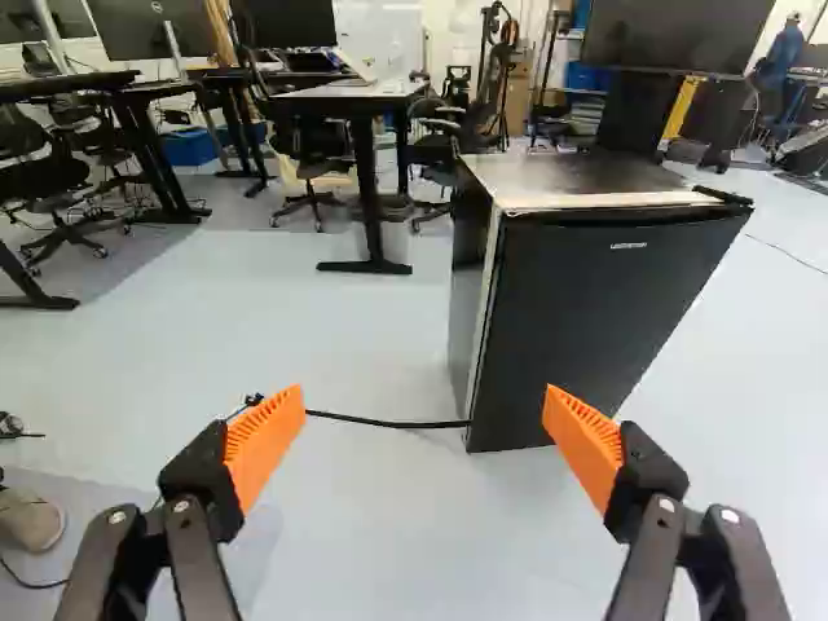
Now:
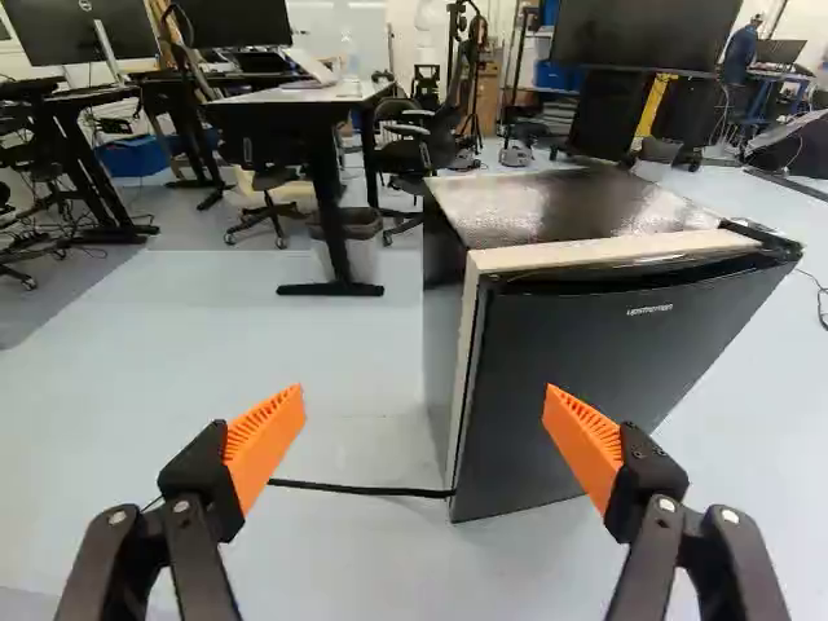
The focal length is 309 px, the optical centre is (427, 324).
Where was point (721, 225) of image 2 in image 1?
[694, 189]
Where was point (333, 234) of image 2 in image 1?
[370, 216]
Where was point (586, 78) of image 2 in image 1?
[616, 79]
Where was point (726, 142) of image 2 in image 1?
[757, 146]
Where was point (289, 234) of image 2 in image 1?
[326, 220]
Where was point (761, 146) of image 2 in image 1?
[792, 150]
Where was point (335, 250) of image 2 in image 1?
[371, 230]
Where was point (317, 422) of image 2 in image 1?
[353, 372]
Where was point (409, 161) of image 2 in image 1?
[440, 150]
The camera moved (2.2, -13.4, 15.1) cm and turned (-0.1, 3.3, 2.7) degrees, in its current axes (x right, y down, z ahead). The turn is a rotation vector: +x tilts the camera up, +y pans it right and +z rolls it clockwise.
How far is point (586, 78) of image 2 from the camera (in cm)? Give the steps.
Match in image 1: (616, 79)
Lens distortion: small
With the camera's turn undone = (616, 79) rotated by (0.1, -3.3, -2.7) degrees = (581, 78)
Disparity in x = 581 − 586 = -5 px, too small to triangulate
Estimated depth ≈ 329.3 cm
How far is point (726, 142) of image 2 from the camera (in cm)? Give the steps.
Match in image 1: (757, 146)
Lens distortion: too large to triangulate
Estimated depth ≈ 446.5 cm
